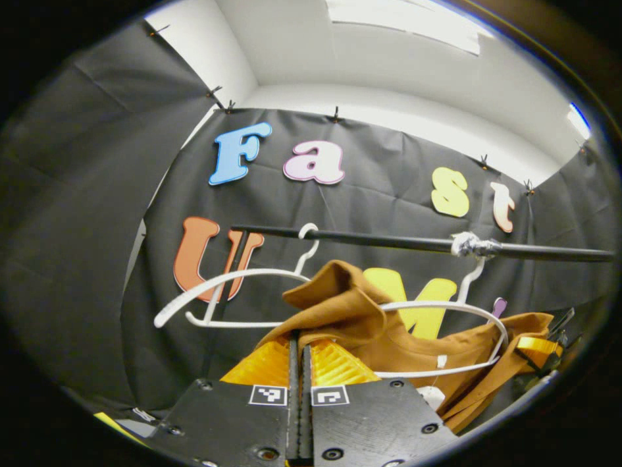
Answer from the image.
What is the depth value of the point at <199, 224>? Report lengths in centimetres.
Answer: 63.5 centimetres
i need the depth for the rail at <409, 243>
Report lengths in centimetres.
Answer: 22.3 centimetres
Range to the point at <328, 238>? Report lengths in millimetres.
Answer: 288 millimetres
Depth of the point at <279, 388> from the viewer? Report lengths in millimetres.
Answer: 60 millimetres
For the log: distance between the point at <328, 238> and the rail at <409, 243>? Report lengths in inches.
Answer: 4.3 inches
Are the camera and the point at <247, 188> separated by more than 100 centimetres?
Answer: No
